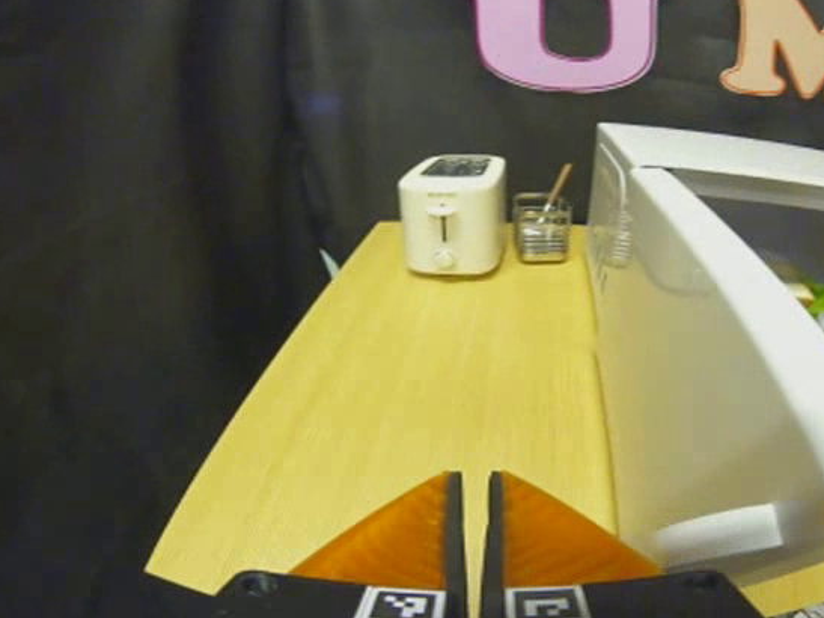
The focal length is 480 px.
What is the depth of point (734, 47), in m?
0.561
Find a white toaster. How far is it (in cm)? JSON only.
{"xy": [452, 184], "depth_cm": 54.8}
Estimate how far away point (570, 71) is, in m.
0.636
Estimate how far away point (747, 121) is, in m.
0.633
